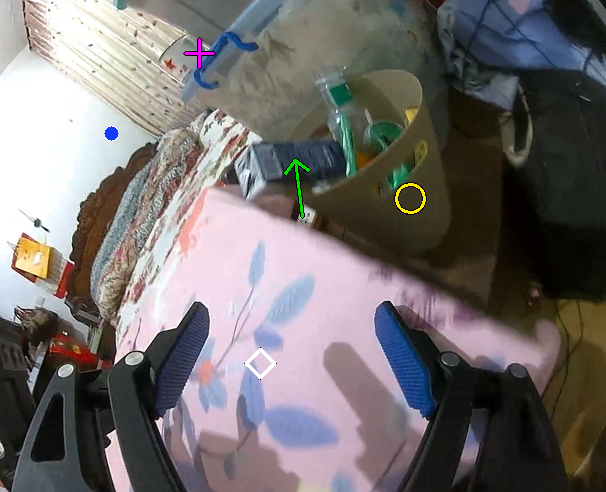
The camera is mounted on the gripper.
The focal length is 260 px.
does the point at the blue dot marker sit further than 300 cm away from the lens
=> No
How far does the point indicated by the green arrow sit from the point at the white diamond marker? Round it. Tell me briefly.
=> They're about 19 cm apart.
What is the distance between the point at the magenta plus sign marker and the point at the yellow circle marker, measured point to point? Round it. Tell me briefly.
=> It comes to 48 cm.
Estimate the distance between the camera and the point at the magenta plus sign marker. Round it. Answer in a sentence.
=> The point at the magenta plus sign marker sits about 39 cm away.
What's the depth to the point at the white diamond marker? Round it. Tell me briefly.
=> It's 17 cm away.
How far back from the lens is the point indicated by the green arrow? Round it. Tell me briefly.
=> I'd say 25 cm.
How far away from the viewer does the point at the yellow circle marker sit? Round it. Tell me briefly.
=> 25 cm or so.
